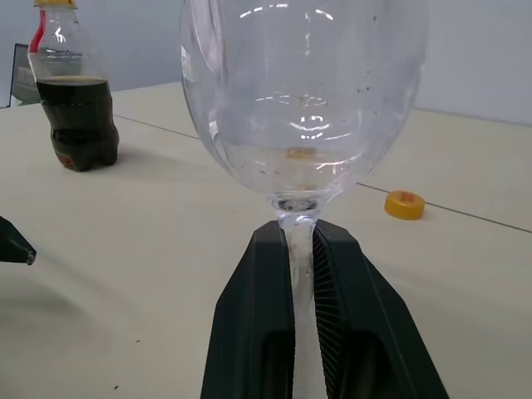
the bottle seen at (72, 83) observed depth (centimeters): 29.5
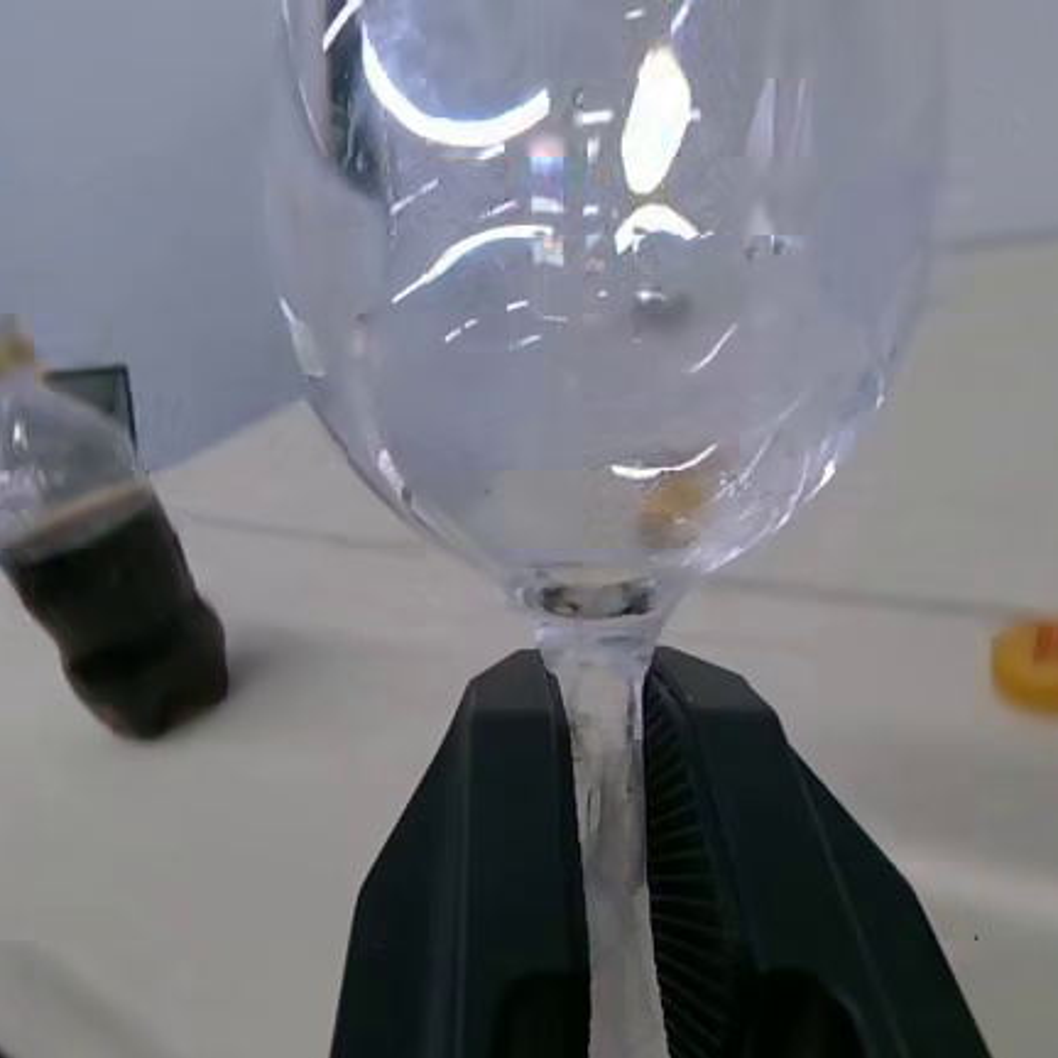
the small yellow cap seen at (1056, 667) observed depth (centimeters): 23.7
